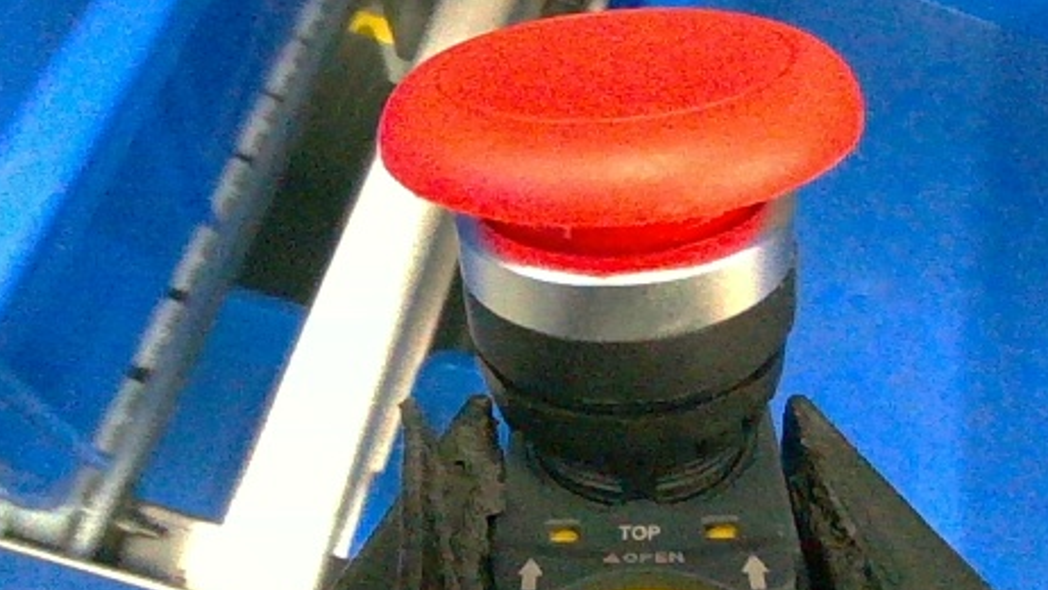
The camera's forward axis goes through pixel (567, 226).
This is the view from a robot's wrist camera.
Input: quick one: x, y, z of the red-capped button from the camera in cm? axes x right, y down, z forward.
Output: (0.3, -0.7, 6.7)
